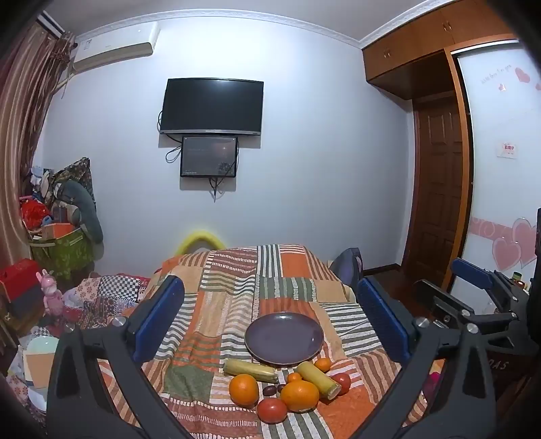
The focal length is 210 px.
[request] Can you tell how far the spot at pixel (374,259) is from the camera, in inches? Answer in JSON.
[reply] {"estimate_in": 79.1}
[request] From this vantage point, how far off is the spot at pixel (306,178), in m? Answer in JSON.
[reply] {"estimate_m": 1.622}
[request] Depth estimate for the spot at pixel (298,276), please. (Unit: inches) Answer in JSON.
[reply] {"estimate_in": 30.1}
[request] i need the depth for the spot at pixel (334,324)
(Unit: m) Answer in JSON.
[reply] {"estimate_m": 0.506}
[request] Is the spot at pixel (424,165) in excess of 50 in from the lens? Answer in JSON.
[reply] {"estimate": true}
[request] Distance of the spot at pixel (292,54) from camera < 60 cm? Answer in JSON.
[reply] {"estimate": false}
